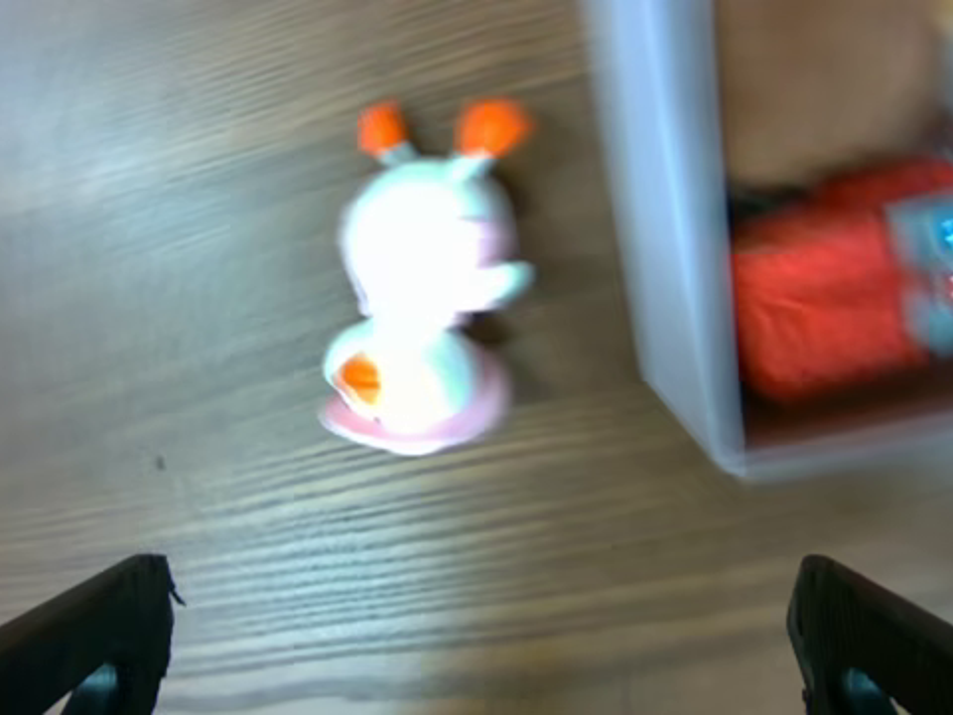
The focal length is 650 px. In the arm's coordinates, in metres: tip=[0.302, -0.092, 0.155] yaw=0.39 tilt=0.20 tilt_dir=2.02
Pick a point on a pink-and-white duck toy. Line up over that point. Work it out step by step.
Pink-and-white duck toy: at (419, 384)
Spot straight below the gripper: (489, 350)
Gap right in the picture ~ -0.023 m
Gap up in the picture ~ -0.006 m
Picture right, in the arm's axes = (cos(yaw), sin(yaw)) = (cos(0.39), sin(0.39)) = (0.925, 0.380)
Picture up, in the arm's axes = (-sin(yaw), cos(yaw)) = (-0.380, 0.925)
Move = gap right * picture right + gap up * picture up = -0.023 * (0.925, 0.380) + (-0.006) * (-0.380, 0.925) = (-0.019, -0.014) m
Goal = tip + move = (0.302, -0.092) + (-0.019, -0.014) = (0.283, -0.106) m
Length of the move = sqrt((-0.019)**2 + (-0.014)**2) = 0.024 m
Already lined up (within 0.02 m)? 0.024 >= 0.02, so no
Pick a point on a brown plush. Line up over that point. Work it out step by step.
Brown plush: at (830, 62)
Spot straight below the gripper: (489, 350)
Gap right in the picture ~ 0.085 m
Gap up in the picture ~ 0.088 m
Picture right, in the arm's axes = (cos(yaw), sin(yaw)) = (cos(0.39), sin(0.39)) = (0.925, 0.380)
Picture up, in the arm's axes = (-sin(yaw), cos(yaw)) = (-0.380, 0.925)
Move = gap right * picture right + gap up * picture up = 0.085 * (0.925, 0.380) + 0.088 * (-0.380, 0.925) = (0.045, 0.114) m
Goal = tip + move = (0.302, -0.092) + (0.045, 0.114) = (0.347, 0.022) m
Length of the move = sqrt(0.045**2 + 0.114**2) = 0.123 m
Already lined up (within 0.02 m)? 0.123 >= 0.02, so no
